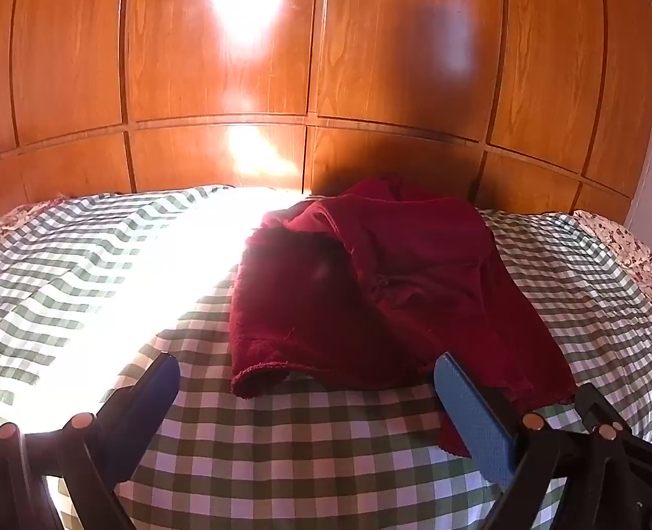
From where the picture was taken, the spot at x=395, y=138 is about 55cm away.
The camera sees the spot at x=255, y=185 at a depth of 58cm.
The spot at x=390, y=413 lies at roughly 21cm from the camera.
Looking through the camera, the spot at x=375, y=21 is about 41cm away.
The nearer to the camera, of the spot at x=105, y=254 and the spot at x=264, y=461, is the spot at x=264, y=461.
